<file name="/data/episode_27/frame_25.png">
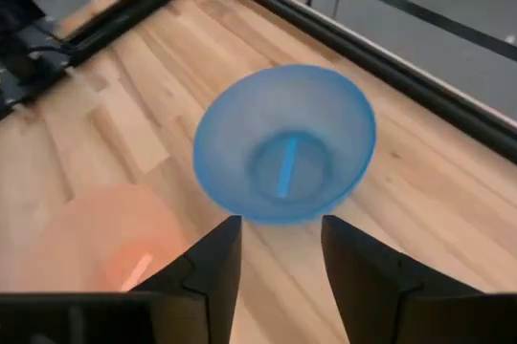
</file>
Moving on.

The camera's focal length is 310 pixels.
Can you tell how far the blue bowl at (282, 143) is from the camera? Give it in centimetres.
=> 36.3
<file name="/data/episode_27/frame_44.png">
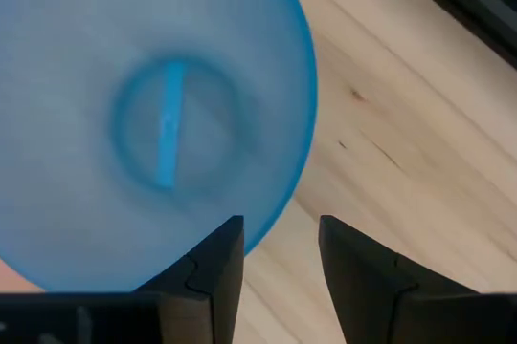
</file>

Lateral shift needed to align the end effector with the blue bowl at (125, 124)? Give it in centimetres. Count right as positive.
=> -9.8
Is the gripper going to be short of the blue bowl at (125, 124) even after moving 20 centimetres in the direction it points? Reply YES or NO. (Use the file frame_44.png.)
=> NO
